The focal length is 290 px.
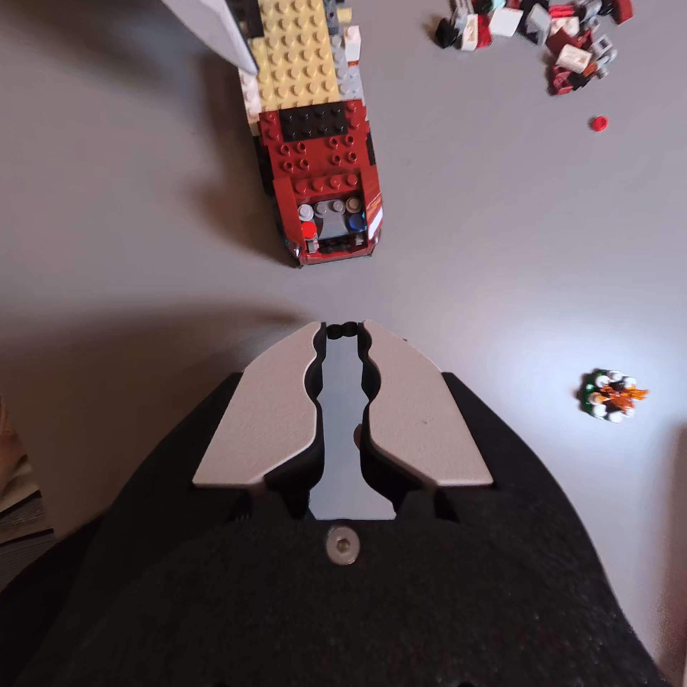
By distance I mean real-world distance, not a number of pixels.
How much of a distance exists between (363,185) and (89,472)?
0.710 ft

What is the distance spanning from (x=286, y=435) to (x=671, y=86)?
12.04 inches

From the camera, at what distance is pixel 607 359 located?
0.185 m

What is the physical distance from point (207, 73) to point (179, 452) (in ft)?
0.669

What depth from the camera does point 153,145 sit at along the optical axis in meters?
0.162

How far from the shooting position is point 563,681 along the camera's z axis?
0.037 metres

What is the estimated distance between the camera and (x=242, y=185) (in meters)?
0.166

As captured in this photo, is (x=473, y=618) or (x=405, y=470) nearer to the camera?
(x=473, y=618)

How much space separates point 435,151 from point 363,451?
0.180 m

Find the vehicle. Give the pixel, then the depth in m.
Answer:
[320,156], 0.144 m

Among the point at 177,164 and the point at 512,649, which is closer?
the point at 512,649

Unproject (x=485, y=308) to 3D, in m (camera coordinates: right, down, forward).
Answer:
(0.088, -0.022, 0.179)

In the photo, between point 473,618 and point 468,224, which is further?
point 468,224

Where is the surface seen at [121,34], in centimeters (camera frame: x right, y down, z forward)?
(-12.2, -16.9, 15.8)

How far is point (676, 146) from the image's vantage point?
0.182 m

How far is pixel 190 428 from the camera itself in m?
0.076

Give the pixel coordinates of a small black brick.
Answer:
[342, 331]

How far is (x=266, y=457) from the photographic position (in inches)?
2.70

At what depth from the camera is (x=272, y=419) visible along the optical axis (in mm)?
78
